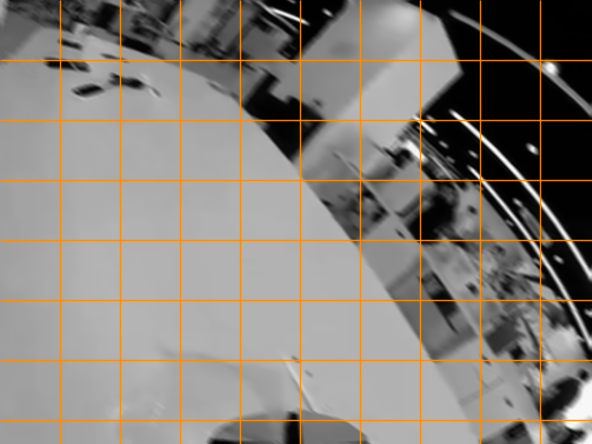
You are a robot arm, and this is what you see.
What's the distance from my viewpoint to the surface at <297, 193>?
Maybe 1.08 m.
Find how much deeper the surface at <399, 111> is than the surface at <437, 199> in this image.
Something like 0.60 m.
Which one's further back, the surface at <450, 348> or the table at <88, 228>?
The surface at <450, 348>, it's more distant.
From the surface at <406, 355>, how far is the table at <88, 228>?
approx 0.82 m
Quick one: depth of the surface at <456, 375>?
Approximately 1.89 m.
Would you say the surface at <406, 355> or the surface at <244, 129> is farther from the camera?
The surface at <244, 129> is deeper.
